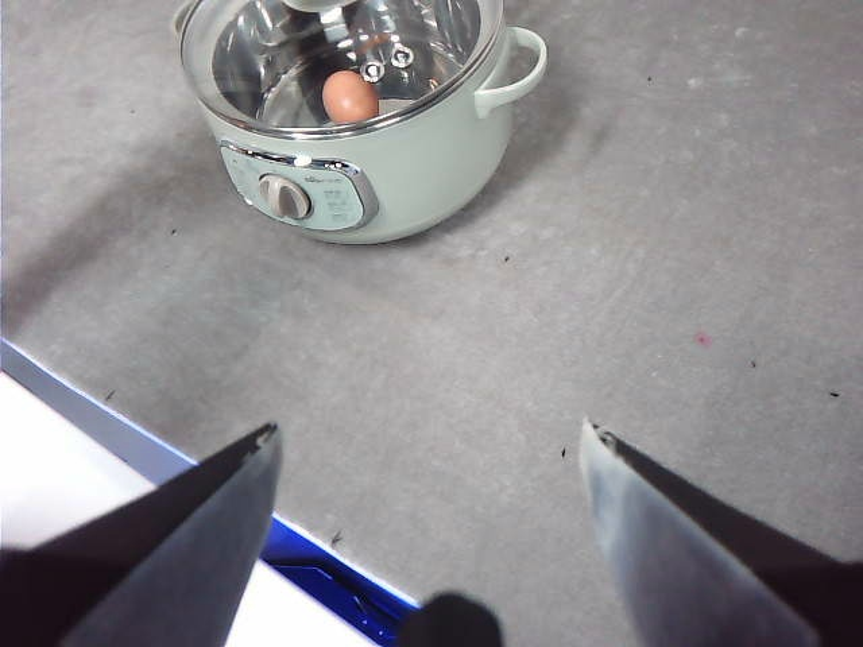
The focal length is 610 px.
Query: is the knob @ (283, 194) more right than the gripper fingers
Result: nope
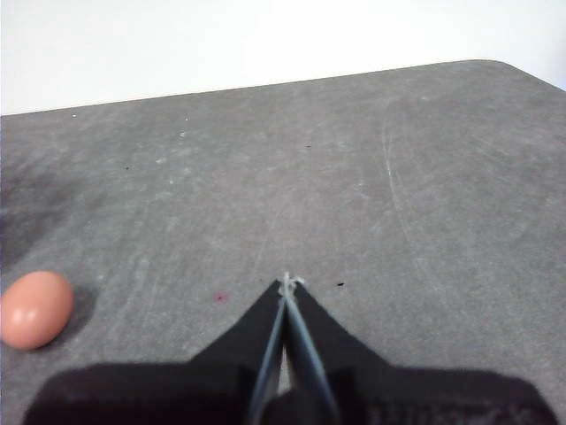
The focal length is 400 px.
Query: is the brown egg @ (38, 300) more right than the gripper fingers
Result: nope
